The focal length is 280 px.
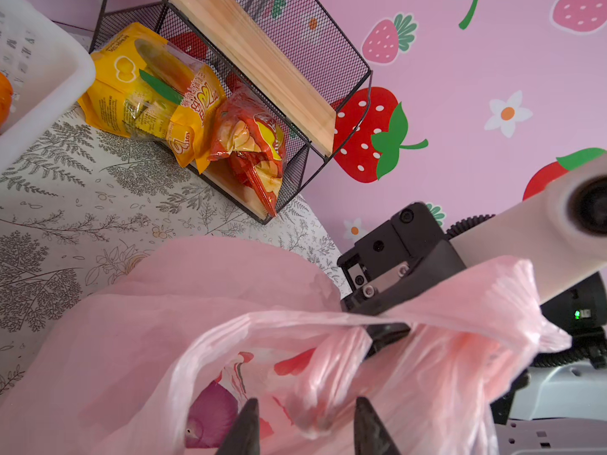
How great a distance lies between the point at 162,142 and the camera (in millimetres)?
421

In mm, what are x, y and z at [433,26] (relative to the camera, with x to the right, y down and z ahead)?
(218, -312, 495)

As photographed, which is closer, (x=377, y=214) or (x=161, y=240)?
(x=161, y=240)

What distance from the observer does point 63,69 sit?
0.890ft

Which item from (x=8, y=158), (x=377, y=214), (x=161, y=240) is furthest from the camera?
(x=377, y=214)

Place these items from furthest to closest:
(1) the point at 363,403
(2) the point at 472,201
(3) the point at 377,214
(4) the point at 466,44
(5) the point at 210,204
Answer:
(3) the point at 377,214 > (2) the point at 472,201 > (4) the point at 466,44 > (5) the point at 210,204 > (1) the point at 363,403

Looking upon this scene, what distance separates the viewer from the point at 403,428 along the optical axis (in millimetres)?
84

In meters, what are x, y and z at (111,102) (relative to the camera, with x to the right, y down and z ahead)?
(-0.216, -0.130, 0.334)

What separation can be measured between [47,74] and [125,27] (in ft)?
0.497

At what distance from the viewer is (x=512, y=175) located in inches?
19.28

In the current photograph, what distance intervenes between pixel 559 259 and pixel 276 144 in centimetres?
35.3

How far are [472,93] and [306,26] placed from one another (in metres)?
0.341

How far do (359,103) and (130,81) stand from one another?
0.400m

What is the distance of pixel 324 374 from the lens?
0.289 feet

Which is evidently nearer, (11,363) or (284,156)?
(11,363)

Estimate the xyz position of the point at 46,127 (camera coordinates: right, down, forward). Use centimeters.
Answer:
(-19.0, -6.9, 21.9)

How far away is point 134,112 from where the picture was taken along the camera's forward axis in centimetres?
34.1

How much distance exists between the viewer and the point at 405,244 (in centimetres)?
15.9

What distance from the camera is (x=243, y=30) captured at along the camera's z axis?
0.405m

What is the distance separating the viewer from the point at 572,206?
0.378 ft

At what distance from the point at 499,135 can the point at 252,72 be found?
1.364 ft

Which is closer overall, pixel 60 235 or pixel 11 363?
pixel 11 363

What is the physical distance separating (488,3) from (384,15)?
16.2 cm
